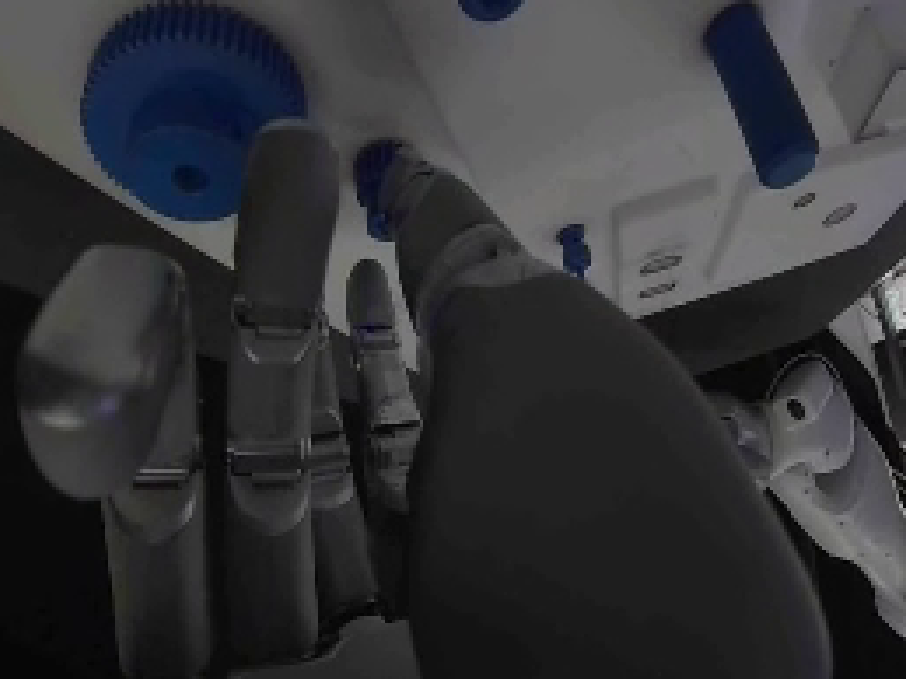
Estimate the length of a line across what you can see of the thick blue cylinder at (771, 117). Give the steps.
True size ≈ 3.9 cm
Endpoints: (726, 9), (797, 180)
Size in the image = √((797 - 726)² + (180 - 9)²) = 185 px
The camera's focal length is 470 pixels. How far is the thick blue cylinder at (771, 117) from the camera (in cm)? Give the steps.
Depth = focal length × true size / size in the image = 470 × 3.9 / 185 = 9.9 cm
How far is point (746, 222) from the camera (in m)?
0.220
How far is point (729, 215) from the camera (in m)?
0.217
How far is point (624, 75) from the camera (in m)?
0.118
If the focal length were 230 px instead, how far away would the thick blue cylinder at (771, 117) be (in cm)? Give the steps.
Depth = focal length × true size / size in the image = 230 × 3.9 / 185 = 4.8 cm
